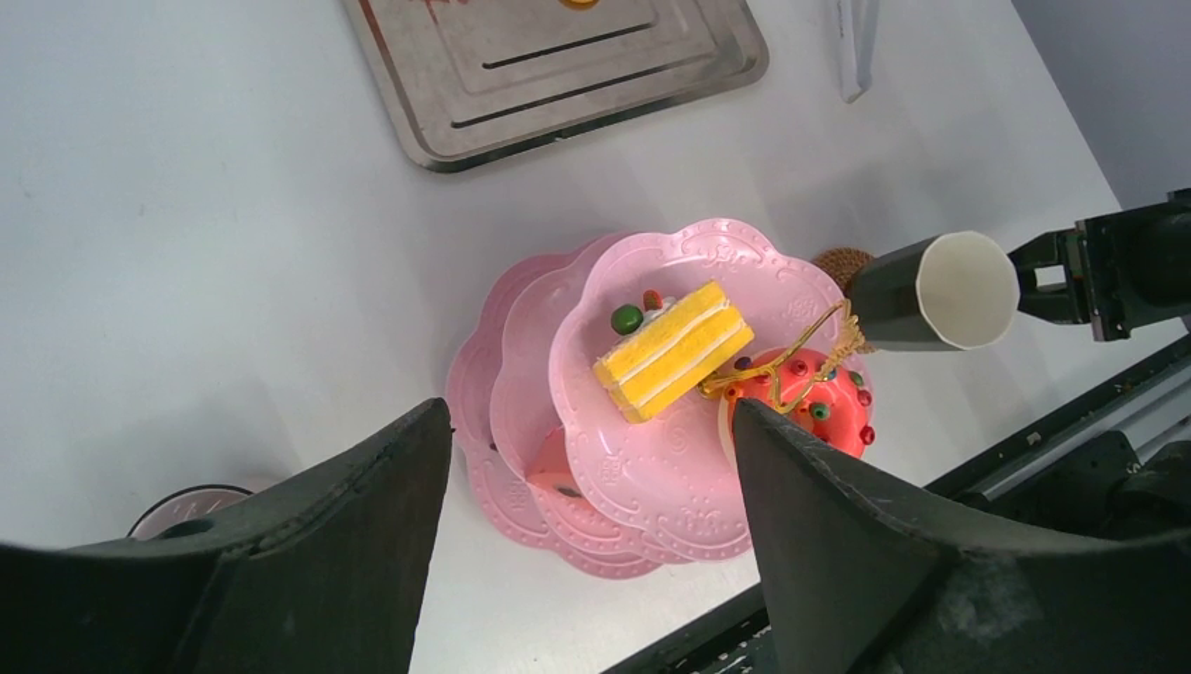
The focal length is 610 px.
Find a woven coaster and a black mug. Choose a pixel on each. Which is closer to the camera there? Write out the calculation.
Woven coaster: at (841, 260), depth ≈ 54.8 cm
Black mug: at (931, 294), depth ≈ 42.7 cm
Comparison: 42.7 < 54.8
Answer: black mug
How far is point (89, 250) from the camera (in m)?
0.428
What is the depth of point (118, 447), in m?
0.410
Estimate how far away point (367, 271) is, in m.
0.465
